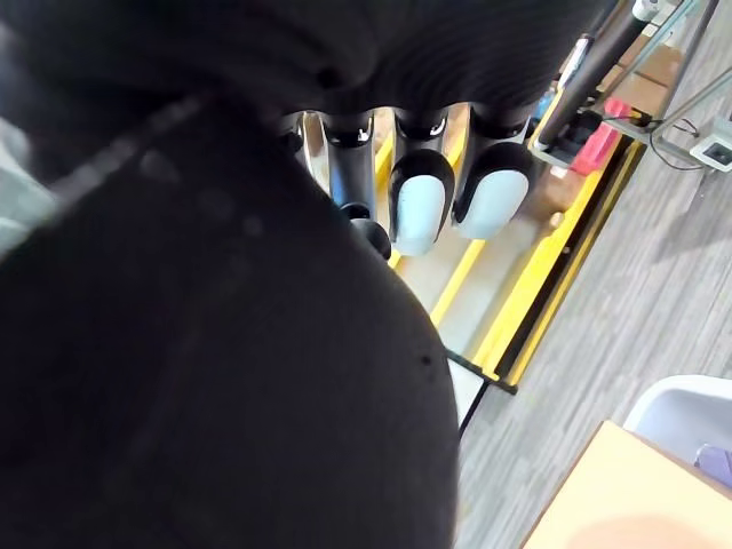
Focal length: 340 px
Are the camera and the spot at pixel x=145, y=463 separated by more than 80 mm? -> No
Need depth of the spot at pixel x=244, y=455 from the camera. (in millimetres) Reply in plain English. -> 43 mm from the camera.
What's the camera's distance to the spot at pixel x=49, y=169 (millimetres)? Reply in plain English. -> The camera is 46 mm from the spot at pixel x=49, y=169.
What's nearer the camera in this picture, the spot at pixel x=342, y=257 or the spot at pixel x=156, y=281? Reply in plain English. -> The spot at pixel x=156, y=281 is closer to the camera.
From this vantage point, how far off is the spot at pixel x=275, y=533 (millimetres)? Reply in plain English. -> Somewhere near 44 mm.
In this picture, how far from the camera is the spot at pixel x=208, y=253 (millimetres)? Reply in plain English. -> Estimated at 47 mm.
